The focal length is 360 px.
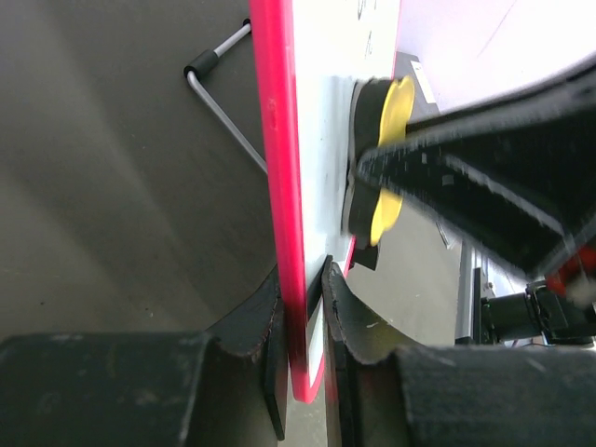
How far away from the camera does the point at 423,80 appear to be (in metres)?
0.67

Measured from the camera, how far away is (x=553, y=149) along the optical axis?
116 millimetres

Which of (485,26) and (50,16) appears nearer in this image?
(50,16)

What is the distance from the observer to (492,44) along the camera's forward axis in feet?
2.08

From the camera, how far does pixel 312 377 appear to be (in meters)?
0.14

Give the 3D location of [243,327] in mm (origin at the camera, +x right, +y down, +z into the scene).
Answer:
(-13, 23, 83)

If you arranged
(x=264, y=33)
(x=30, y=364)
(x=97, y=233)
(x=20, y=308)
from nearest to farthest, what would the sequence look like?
1. (x=30, y=364)
2. (x=264, y=33)
3. (x=20, y=308)
4. (x=97, y=233)

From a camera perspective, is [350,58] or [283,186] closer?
[283,186]

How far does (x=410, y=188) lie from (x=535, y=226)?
4.5 centimetres

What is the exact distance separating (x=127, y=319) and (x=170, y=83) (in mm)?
123

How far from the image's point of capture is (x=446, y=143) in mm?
132

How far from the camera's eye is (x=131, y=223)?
149 mm

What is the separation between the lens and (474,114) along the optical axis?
0.480 ft

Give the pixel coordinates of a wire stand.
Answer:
[221, 114]

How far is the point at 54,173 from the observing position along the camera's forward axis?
0.431 ft

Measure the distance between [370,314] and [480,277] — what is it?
1.820 ft

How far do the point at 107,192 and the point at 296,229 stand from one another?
9.6 centimetres

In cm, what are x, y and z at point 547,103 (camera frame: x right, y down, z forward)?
(7.9, -3.9, 11.7)
